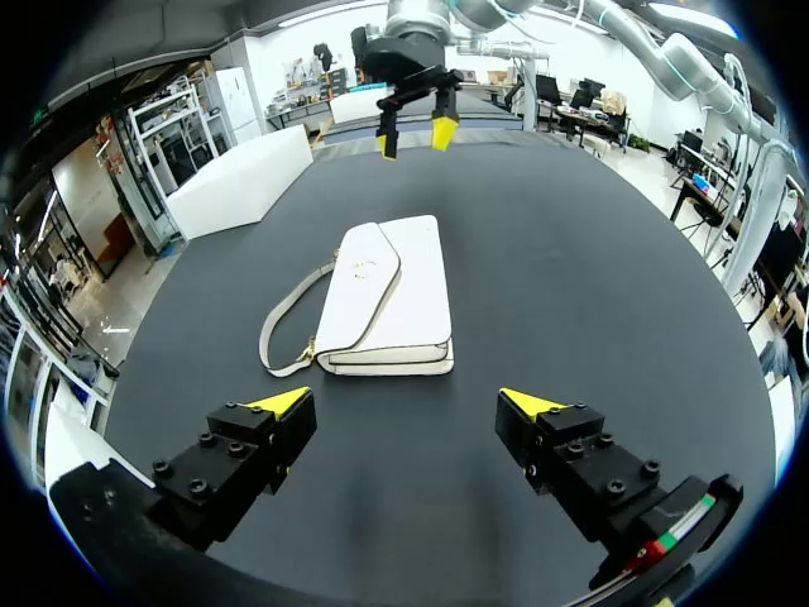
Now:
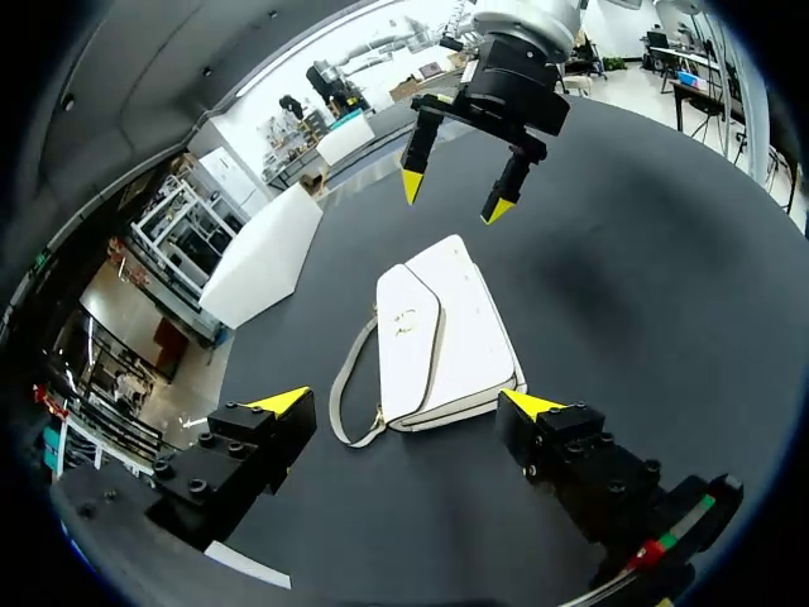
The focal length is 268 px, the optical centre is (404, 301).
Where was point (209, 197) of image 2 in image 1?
[208, 111]
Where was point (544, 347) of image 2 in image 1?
[478, 335]
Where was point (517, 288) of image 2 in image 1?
[469, 281]
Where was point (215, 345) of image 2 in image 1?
[159, 257]
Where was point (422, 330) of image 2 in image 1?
[376, 281]
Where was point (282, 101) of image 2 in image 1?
[317, 48]
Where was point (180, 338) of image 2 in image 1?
[128, 238]
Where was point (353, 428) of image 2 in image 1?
[277, 355]
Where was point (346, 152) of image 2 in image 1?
[354, 117]
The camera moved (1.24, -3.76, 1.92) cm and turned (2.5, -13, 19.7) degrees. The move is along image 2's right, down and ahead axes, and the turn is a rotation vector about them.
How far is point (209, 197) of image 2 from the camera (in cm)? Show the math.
Match in image 1: (208, 111)
Lens distortion: too large to triangulate
Depth by eye ≈ 319.7 cm
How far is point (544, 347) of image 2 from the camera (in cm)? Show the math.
Match in image 1: (478, 335)
Lens distortion: too large to triangulate
Depth by eye ≈ 24.4 cm
